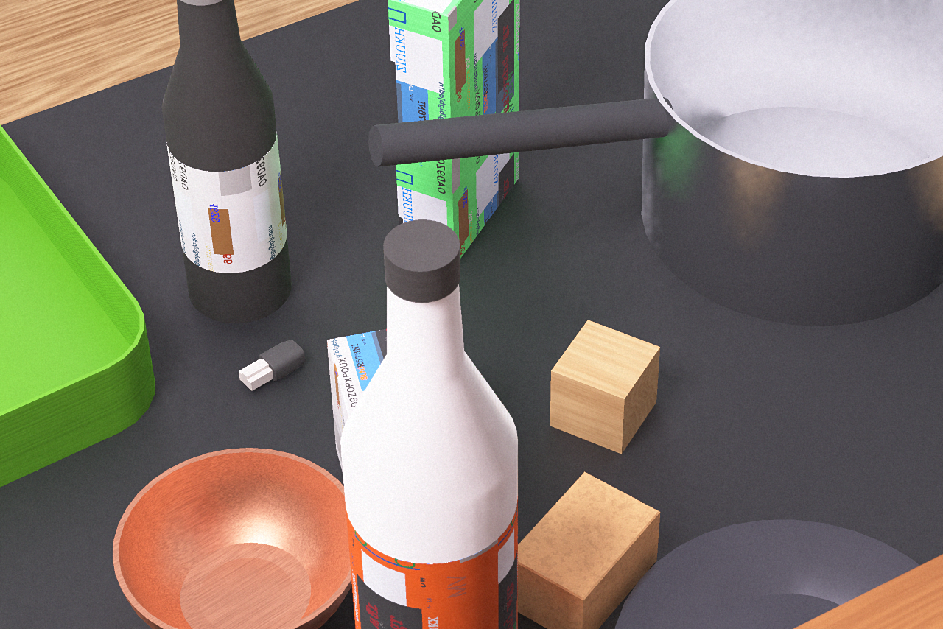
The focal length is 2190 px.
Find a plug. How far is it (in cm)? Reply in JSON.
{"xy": [273, 364], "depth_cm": 121.5}
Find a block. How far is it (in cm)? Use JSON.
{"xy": [604, 386], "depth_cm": 115.8}
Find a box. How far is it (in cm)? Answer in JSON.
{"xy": [585, 556], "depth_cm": 108.1}
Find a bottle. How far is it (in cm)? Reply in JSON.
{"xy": [430, 460], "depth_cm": 90.6}
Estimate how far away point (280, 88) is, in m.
1.41
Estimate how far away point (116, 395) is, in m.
1.18
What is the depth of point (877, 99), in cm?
135.6
